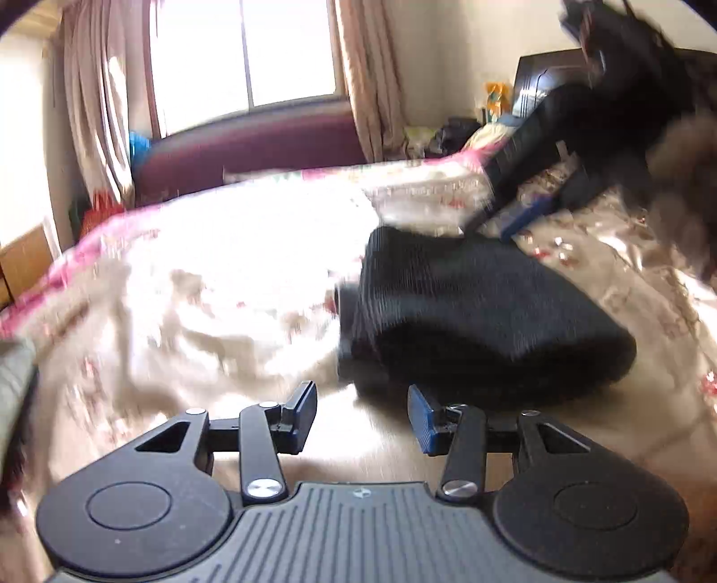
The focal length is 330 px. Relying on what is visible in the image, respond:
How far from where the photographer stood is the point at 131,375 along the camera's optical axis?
0.27 m

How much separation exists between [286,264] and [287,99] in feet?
7.02

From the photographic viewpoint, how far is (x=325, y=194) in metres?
0.86

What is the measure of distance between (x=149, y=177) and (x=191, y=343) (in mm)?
2147

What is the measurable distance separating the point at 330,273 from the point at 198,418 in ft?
1.15

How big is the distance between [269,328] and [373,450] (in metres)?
0.18

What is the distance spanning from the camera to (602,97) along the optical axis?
132mm

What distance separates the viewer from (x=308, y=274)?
0.43 m

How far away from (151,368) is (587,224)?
766 millimetres

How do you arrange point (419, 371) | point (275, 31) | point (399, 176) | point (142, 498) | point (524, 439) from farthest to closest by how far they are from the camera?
point (275, 31), point (399, 176), point (419, 371), point (524, 439), point (142, 498)

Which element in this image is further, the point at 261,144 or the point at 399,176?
the point at 261,144

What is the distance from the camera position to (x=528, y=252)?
446 mm

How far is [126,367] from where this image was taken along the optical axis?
0.28 meters

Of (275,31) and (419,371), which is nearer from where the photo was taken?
(419,371)

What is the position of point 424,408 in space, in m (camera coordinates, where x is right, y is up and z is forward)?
(0.022, -0.033, 0.108)

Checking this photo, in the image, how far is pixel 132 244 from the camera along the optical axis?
2.194ft

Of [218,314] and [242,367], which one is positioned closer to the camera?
[242,367]

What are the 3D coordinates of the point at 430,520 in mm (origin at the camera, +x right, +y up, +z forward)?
(13, -38, 51)

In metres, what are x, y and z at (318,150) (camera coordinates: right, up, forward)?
(-0.272, 1.051, 2.043)

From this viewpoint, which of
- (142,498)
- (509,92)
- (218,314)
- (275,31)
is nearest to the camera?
(142,498)

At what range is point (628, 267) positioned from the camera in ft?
1.23

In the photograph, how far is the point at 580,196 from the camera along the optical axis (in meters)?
0.21

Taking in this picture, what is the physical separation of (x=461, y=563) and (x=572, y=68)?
1.62 m
